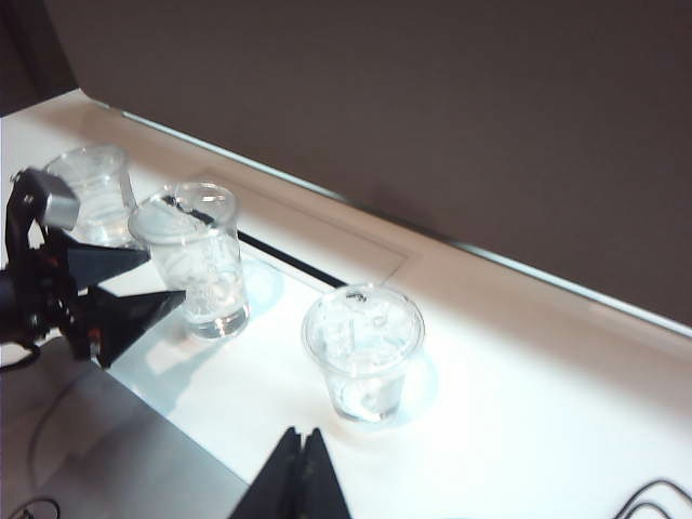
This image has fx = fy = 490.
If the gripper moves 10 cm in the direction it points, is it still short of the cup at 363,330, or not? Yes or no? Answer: Yes
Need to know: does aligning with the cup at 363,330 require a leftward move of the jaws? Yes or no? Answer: No
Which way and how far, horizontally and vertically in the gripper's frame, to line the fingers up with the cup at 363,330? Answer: 1.3 cm right, then 16.3 cm down
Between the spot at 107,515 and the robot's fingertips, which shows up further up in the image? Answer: The robot's fingertips
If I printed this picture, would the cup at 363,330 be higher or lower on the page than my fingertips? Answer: Higher
